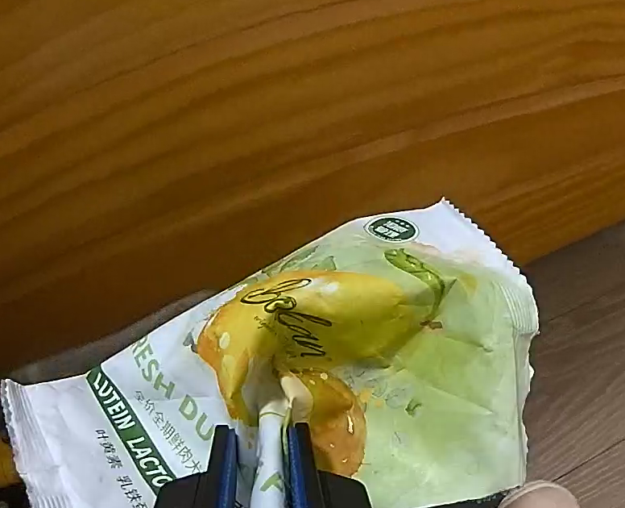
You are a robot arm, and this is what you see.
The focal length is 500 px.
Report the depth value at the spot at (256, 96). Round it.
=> about 0.19 m
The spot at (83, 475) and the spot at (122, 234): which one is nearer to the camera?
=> the spot at (83, 475)
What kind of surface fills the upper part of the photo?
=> It is an orange-brown wooden surface with visible grain.
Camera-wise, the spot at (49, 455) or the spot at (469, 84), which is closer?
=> the spot at (49, 455)
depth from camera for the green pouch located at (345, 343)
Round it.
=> about 0.12 m
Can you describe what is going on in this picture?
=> A dark gripper with blue inner edges is pinching a crumpled white and green packet with yellow artwork and printed writing on it. Behind the packet is an orange-brown wooden surface with visible grain. A greyish-brown wood-look surface shows at the right.
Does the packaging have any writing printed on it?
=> Yes, it has both English and Chinese writing on it.
